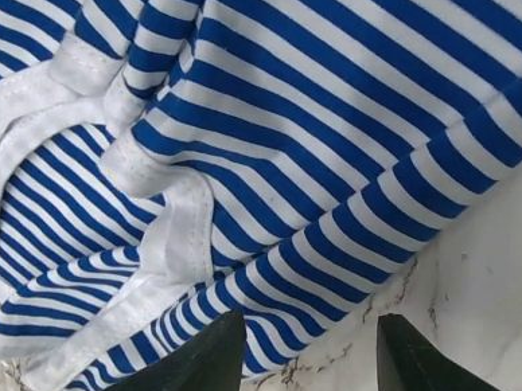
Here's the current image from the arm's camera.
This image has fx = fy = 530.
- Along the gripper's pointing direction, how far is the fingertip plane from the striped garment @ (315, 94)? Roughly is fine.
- 4 centimetres.
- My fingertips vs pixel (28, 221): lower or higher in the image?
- Lower.
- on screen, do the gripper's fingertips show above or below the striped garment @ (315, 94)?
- Below.
